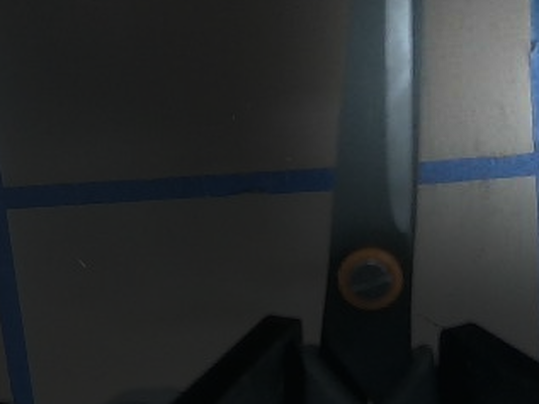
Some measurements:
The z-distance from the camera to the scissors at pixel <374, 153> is 13.8 cm.
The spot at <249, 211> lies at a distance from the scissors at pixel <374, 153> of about 19.7 cm.
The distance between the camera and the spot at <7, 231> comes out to 33.8 cm.
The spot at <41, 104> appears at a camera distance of 32.8 cm.
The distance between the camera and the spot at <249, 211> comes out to 33.3 cm.
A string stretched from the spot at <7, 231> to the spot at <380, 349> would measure 23.9 cm.
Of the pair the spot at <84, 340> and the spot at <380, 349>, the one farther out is the spot at <84, 340>.
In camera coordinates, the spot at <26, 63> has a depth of 32.5 cm.
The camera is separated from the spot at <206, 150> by 33.0 cm.
